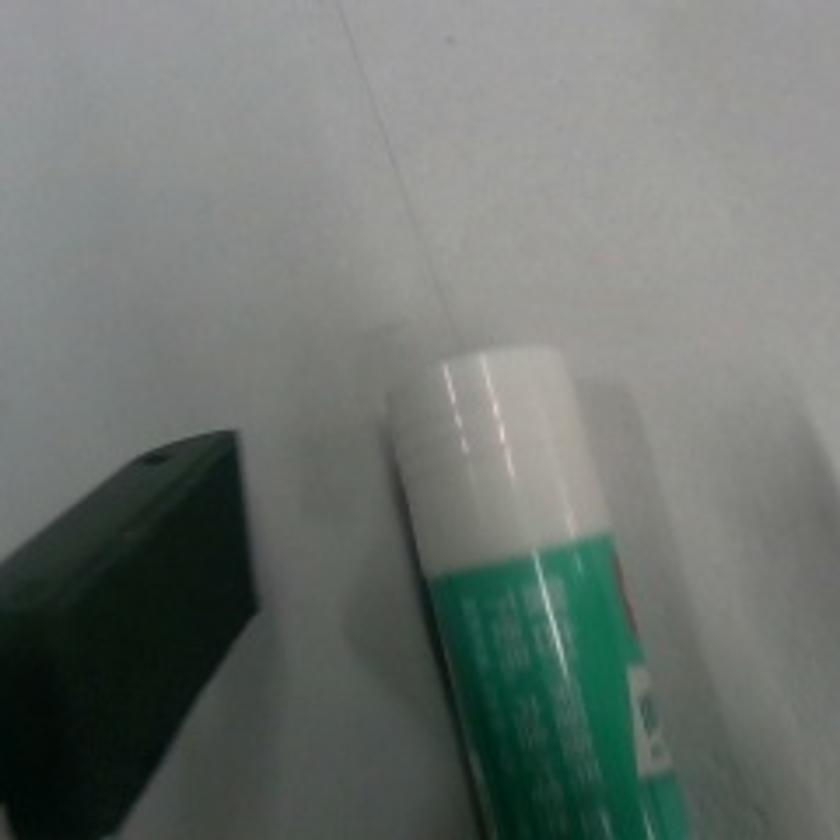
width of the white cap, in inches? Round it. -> 1 inch
